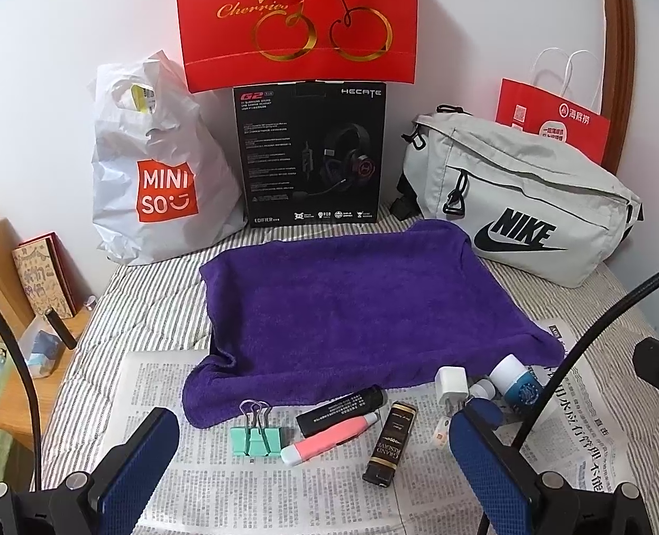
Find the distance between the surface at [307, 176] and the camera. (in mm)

480 mm

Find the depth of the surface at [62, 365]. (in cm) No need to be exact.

49 cm

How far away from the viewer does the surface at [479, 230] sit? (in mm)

435 mm

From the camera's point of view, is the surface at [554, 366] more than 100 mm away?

yes

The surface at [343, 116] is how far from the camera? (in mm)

426 mm

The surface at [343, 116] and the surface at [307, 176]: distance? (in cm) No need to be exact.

11 cm

